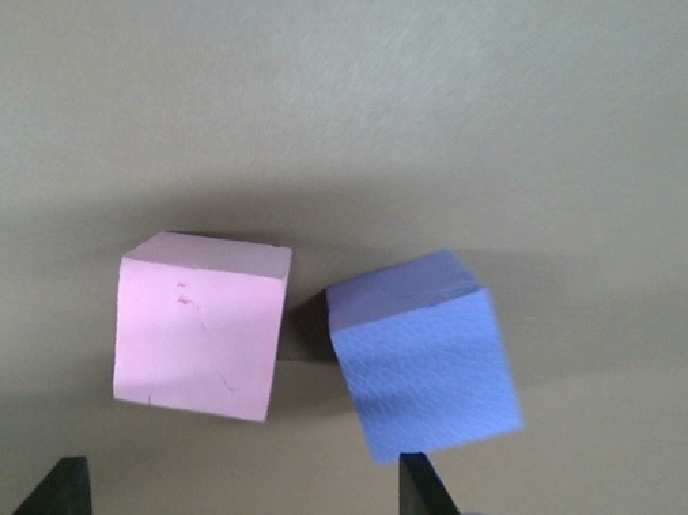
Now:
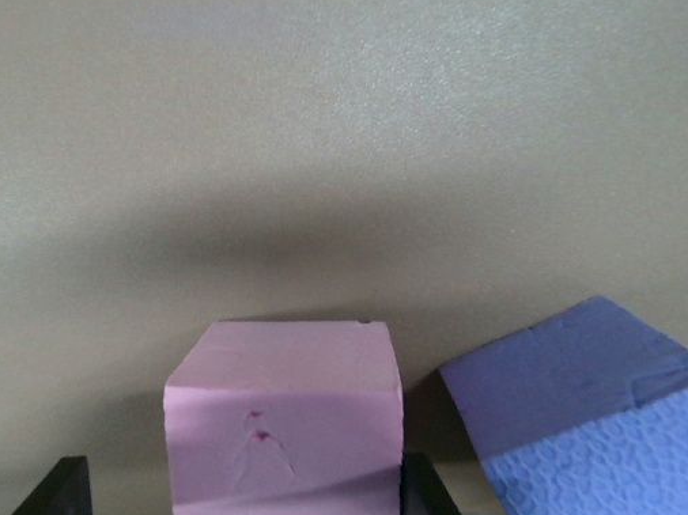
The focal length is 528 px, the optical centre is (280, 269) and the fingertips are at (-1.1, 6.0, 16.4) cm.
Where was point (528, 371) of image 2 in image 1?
[379, 288]
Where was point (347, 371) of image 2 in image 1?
[253, 266]
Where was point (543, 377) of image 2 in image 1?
[386, 291]
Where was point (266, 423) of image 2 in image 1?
[189, 292]
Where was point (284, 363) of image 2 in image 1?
[210, 258]
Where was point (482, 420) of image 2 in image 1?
[339, 314]
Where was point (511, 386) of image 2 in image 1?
[365, 297]
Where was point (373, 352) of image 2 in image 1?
[275, 260]
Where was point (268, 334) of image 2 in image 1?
[203, 243]
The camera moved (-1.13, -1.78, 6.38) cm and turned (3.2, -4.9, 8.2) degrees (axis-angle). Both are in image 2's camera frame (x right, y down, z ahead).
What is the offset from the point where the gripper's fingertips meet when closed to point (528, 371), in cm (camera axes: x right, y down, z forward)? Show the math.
In image 1: (379, 288)
Lens distortion: small
Corrected for the turn = (379, 288) rotated by (-3.2, 4.9, -8.2) degrees = (431, 300)
Parallax in x = 431 − 528 = -97 px
Pixels from centre = 431 − 280 = 151 px
Depth = (focal length × move right − pixels from centre × move ahead) ÷ parallax = (528 × (-1.13) − 151 × 6.38) ÷ (-97) = (-596.64 − 963.38) ÷ (-97) = -1560.02 ÷ (-97) = 16.1 cm
Right of the camera = (x − centre x) × depth ÷ focal length = (528 − 280) × 16.1 ÷ 528 = 7.6 cm
Down from the camera = (y − centre y) × depth ÷ focal length = (371 − 269) × 16.1 ÷ 528 = 3.1 cm
From the fingertips = (right, down, depth) − fingertips = (7.6, 3.1, 16.1) − (-1.1, 6.0, 16.4) = (8.7, -2.9, -0.3) cm
Is that point where the fingertips would close? no
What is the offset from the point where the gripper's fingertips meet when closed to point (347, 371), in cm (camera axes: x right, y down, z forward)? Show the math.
In image 1: (253, 266)
Lens distortion: small
Corrected for the turn = (253, 266) rotated by (-3.2, 4.9, -8.2) degrees = (300, 296)
Parallax in y = 296 − 371 = -75 px
Pixels from centre = 296 − 269 = 27 px
Depth = (focal length × move down − pixels from centre × move ahead) ÷ parallax = (528 × (-1.78) − 27 × 6.38) ÷ (-75) = (-939.84 − 172.26) ÷ (-75) = -1112.1 ÷ (-75) = 14.8 cm
Right of the camera = (x − centre x) × depth ÷ focal length = (347 − 280) × 14.8 ÷ 528 = 1.9 cm
Down from the camera = (y − centre y) × depth ÷ focal length = (371 − 269) × 14.8 ÷ 528 = 2.9 cm
From the fingertips = (right, down, depth) − fingertips = (1.9, 2.9, 14.8) − (-1.1, 6.0, 16.4) = (3.0, -3.1, -1.6) cm
Is that point where the fingertips would close? no
